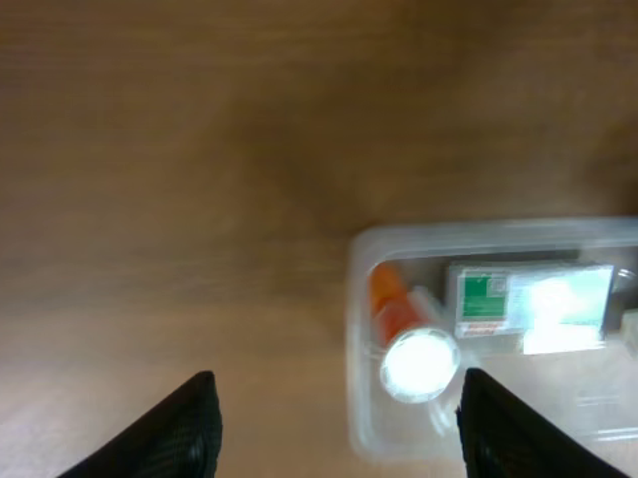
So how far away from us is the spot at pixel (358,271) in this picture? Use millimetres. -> Around 337 mm
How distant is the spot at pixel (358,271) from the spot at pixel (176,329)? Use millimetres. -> Around 148 mm
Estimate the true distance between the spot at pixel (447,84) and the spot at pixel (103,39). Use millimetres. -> Around 240 mm
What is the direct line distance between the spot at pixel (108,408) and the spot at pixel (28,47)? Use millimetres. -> Around 270 mm
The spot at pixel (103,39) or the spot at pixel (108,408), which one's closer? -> The spot at pixel (103,39)
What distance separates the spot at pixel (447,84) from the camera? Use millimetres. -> Around 311 mm
